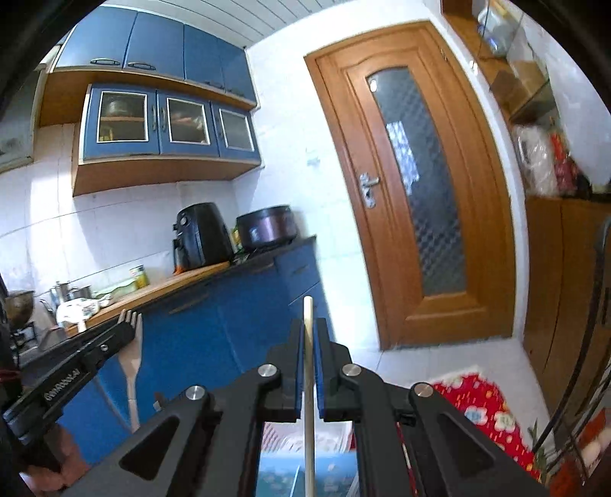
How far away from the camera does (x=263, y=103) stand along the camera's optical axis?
127.8cm

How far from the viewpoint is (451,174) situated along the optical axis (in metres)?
0.94

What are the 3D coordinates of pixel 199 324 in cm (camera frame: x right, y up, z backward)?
(-33.7, -18.4, -67.1)

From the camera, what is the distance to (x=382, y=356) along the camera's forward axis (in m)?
1.31

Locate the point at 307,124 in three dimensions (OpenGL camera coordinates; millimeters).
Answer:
(10, 833, -1206)

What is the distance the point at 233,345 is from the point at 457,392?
0.72 m

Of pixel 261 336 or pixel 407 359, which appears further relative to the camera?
pixel 407 359

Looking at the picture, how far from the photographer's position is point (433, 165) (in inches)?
38.64

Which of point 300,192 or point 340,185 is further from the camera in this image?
point 300,192

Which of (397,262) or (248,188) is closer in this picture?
(397,262)

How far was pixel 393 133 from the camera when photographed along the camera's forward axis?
1021 millimetres

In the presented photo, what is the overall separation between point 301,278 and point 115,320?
0.93m

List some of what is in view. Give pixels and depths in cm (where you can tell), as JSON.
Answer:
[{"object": "red flowered cloth", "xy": [485, 405]}, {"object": "pale blue caddy", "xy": [283, 474]}, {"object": "pale fork", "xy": [132, 356], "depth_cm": 14.1}, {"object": "single chopstick", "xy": [308, 401], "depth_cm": 10.3}]

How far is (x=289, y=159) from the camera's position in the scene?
4.334 feet

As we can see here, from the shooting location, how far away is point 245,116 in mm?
1275

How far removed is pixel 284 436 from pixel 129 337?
276mm

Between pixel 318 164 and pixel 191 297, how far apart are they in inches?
39.16

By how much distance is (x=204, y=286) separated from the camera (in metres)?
0.71
